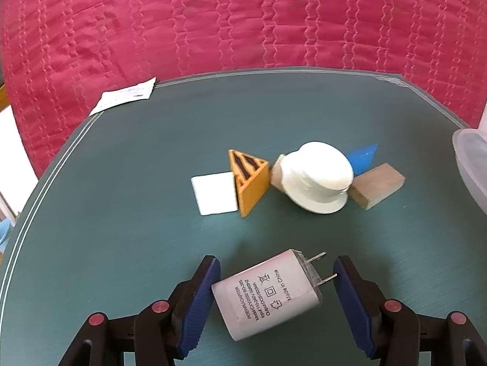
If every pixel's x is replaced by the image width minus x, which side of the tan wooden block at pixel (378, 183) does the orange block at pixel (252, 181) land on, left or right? right
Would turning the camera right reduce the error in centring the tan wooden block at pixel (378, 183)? yes
